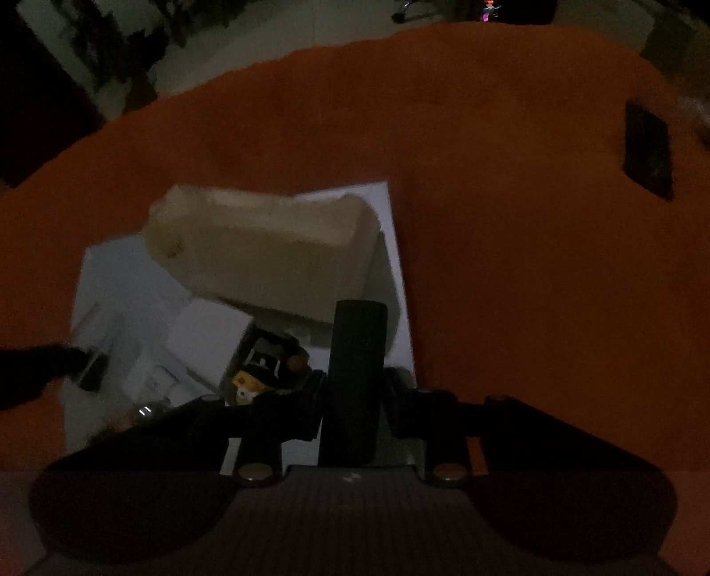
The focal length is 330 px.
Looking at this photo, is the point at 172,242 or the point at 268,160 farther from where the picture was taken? the point at 268,160
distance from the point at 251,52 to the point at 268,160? 1.40 m
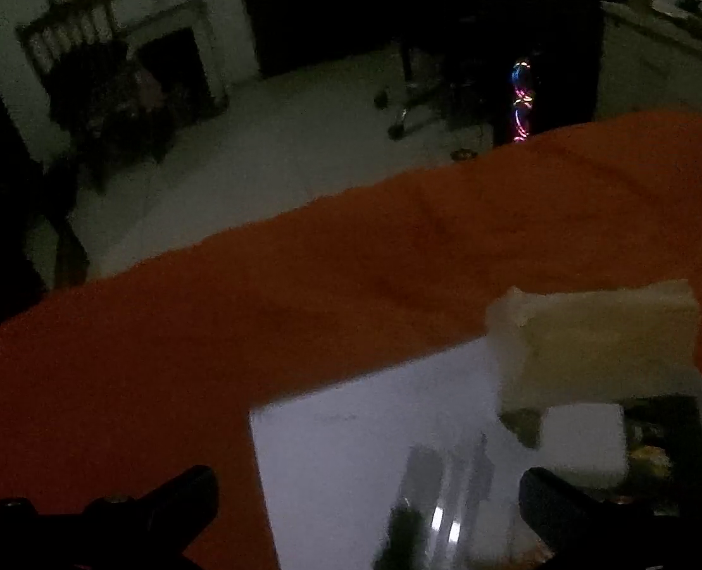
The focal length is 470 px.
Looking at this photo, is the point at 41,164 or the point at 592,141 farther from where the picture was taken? the point at 41,164
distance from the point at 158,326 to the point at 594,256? 0.48 m
